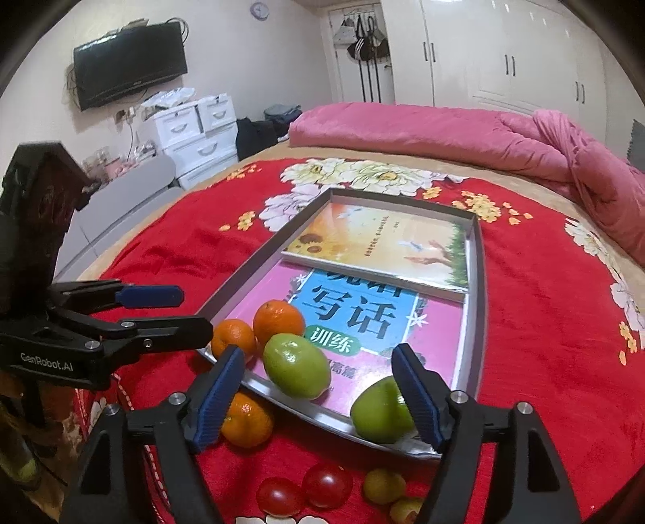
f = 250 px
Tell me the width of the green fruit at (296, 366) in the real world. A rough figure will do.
5 cm

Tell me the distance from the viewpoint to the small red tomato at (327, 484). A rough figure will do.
11 cm

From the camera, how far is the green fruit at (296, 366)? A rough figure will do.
15 cm

